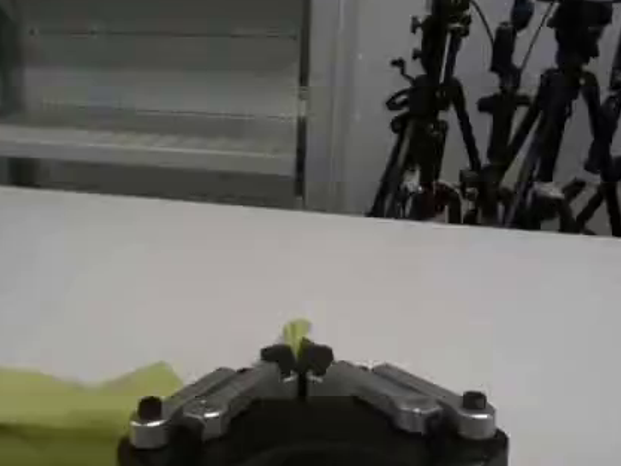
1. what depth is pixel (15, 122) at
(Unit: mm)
The camera is 1249 millimeters from pixel (15, 122).
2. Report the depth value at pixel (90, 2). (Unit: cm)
I'd say 128.9 centimeters.
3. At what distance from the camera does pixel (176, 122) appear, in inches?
Estimated at 49.5 inches.
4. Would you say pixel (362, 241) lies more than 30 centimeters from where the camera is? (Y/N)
Y.
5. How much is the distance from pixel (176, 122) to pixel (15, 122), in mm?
Around 425 millimeters.
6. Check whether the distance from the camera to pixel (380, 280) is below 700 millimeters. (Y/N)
Y.
